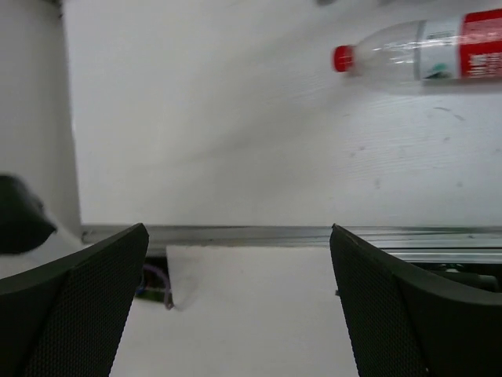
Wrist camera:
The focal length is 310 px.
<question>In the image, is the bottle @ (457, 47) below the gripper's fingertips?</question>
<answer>No.</answer>
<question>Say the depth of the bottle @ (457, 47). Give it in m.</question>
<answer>0.300 metres.</answer>
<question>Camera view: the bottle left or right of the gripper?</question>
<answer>Right.</answer>
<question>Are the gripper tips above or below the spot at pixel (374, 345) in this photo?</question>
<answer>Above.</answer>
